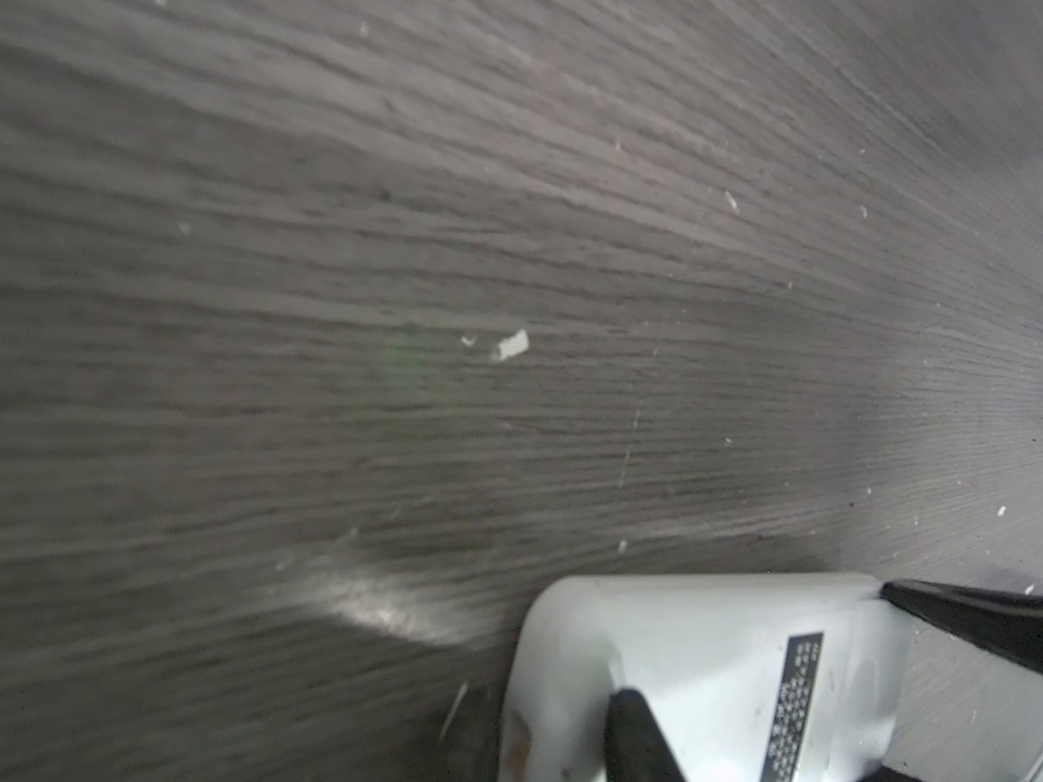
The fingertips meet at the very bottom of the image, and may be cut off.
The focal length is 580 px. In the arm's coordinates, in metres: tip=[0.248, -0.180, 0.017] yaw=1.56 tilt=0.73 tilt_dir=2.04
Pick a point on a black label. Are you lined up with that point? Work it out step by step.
Black label: pixel (804, 648)
Going straight down, the gripper lands at: (538, 733)
Offset right in the picture ≈ 0.066 m
Offset up in the picture ≈ -0.005 m (as if seen from straight overhead; perspective puts the point's pixel above the landing spot)
Picture right, in the arm's axes = (cos(yaw), sin(yaw)) = (cos(1.56), sin(1.56)) = (0.011, 1.000)
Picture up, in the arm's axes = (-sin(yaw), cos(yaw)) = (-1.000, 0.011)
Move = offset right × picture right + offset up × picture up = 0.066 × (0.011, 1.000) + (-0.005) × (-1.000, 0.011) = (0.006, 0.066) m
Target = tip + move = (0.248, -0.180) + (0.006, 0.066) = (0.254, -0.114) m
Length of the move = √(0.006² + 0.066²) = 0.066 m
Lined up (within 0.02 m)? 0.066 ≥ 0.02, so no
